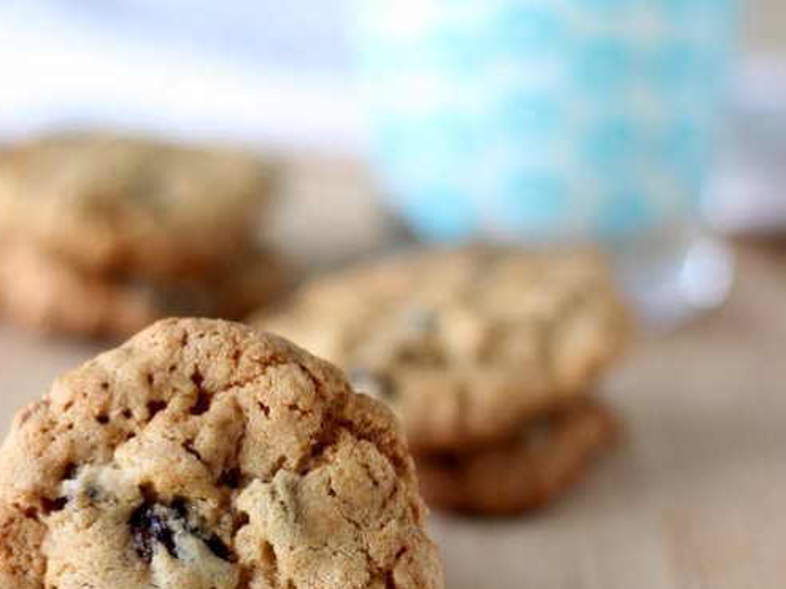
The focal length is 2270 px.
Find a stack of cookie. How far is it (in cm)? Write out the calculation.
Pixel: (475, 362)
Edge pixels: (300, 289), (615, 423)
Apparent size = sqrt((615 - 300)**2 + (423 - 289)**2) = 342 px
Actual size ~ 6.5 cm
Distance from the camera = focal length * actual size / apparent size = 2270 * 6.5 / 342 = 43.1 cm
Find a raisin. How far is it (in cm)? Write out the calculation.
Pixel: (167, 529)
Edge pixels: (129, 521), (227, 546)
Apparent size = sqrt((227 - 129)**2 + (546 - 521)**2) = 101 px
Actual size ~ 1.4 cm
Distance from the camera = focal length * actual size / apparent size = 2270 * 1.4 / 101 = 31.5 cm
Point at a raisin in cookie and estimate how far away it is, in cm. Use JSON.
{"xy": [196, 572], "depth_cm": 31.6}
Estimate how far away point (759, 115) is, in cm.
57.7
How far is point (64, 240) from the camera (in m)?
0.483
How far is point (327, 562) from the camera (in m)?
0.317
